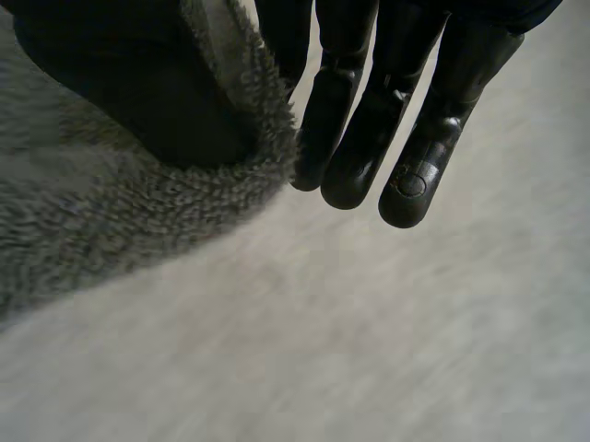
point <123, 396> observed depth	50.6 cm
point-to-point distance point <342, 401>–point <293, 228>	29.3 cm
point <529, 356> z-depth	70.2 cm
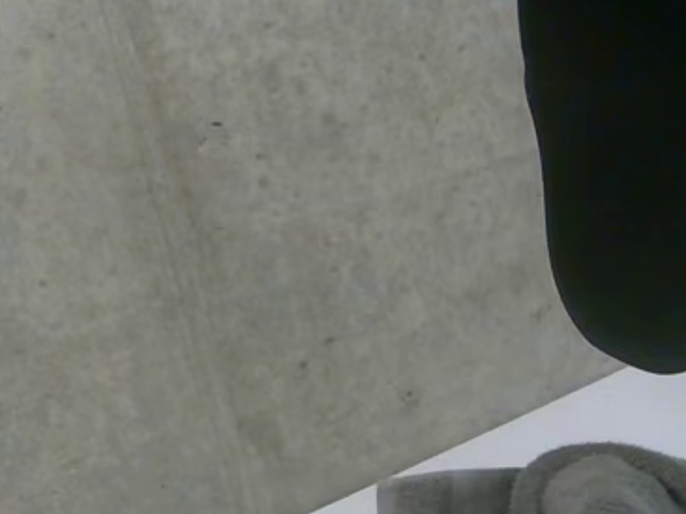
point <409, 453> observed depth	86.0 cm
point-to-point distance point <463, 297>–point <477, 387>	10.8 cm
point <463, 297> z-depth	89.0 cm
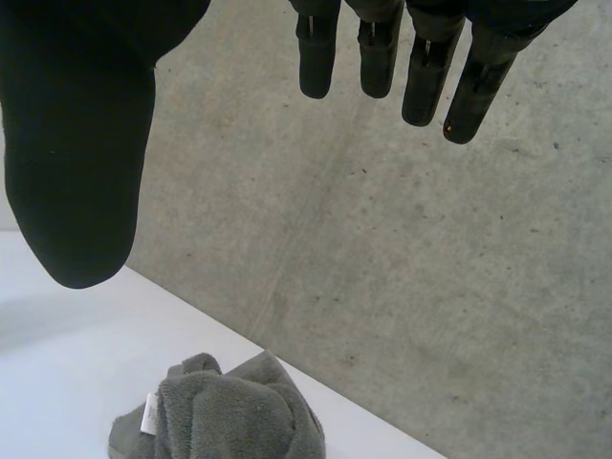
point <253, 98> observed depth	81.8 cm
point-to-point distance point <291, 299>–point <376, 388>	24.1 cm
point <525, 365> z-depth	66.1 cm
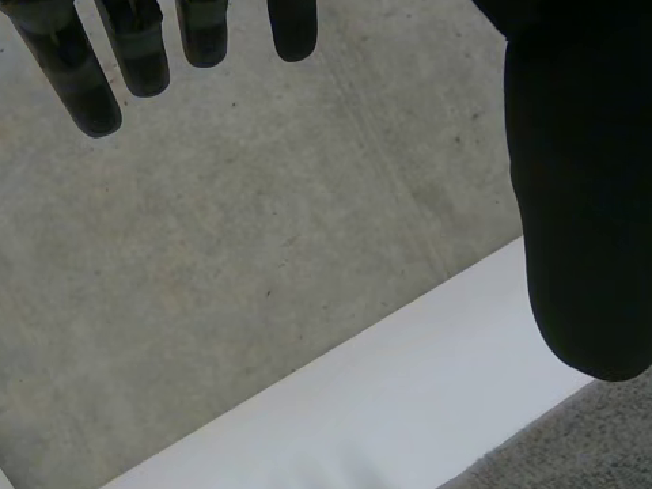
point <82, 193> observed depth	60.1 cm
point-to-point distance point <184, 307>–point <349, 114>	30.9 cm
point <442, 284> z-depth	69.0 cm
